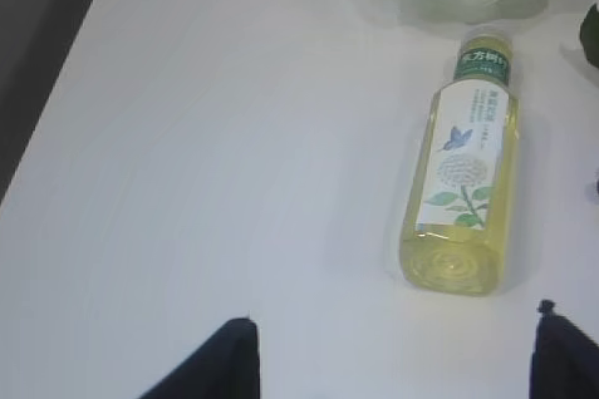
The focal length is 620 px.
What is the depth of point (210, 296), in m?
0.40
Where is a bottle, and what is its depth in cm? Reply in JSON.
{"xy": [453, 237], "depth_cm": 33.8}
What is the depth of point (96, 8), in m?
0.60
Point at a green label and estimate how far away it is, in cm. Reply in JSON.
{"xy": [479, 62], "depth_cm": 43.6}
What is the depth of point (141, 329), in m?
0.39
